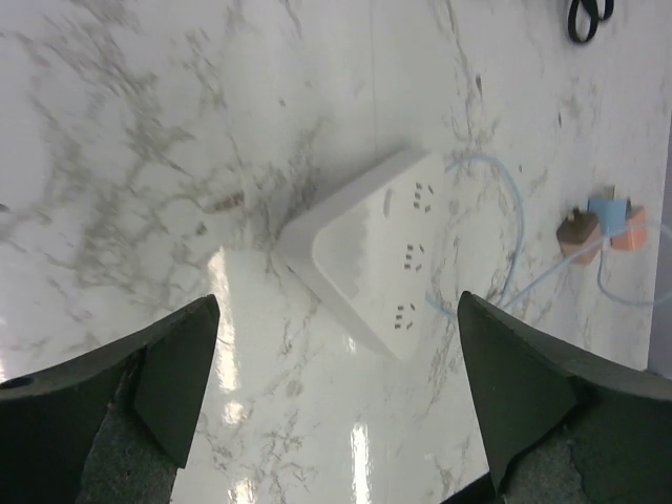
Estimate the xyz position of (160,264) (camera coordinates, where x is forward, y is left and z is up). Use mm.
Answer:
(227, 101, -6)

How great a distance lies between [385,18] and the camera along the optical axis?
287 mm

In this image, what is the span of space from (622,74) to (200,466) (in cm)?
58.1

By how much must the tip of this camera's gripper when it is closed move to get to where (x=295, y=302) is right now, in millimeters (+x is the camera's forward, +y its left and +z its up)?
(127, 29, -14)

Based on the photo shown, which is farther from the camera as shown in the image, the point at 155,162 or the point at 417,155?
the point at 417,155

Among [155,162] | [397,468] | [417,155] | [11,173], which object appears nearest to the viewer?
[11,173]

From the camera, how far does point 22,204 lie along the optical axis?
190mm

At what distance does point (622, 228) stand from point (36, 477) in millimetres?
548

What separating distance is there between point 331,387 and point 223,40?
0.779 feet

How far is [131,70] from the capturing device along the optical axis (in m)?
0.207

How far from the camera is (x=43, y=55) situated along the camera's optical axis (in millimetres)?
188

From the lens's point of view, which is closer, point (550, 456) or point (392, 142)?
point (550, 456)

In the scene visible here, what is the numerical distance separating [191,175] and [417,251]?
6.04 inches

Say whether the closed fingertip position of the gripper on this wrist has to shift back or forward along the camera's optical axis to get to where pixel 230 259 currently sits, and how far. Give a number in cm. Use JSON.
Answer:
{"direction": "forward", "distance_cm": 9.9}

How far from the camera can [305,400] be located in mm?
291

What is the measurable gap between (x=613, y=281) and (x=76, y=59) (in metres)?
0.600

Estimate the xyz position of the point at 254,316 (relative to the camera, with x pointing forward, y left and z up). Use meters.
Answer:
(0.262, 0.056, -0.040)

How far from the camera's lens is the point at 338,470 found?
31.7 centimetres

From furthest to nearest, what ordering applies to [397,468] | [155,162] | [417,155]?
[397,468] > [417,155] > [155,162]

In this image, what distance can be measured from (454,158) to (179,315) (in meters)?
0.278

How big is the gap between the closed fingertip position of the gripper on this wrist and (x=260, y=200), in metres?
0.126

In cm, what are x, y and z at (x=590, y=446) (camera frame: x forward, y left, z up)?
(6.9, -4.2, -3.3)

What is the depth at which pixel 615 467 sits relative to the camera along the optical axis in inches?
2.53

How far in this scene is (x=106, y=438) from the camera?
79 millimetres

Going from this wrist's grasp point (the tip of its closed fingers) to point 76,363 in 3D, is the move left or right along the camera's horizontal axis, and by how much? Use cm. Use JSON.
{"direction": "left", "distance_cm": 5.5}

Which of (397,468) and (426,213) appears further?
(397,468)

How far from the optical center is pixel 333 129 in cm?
27.5
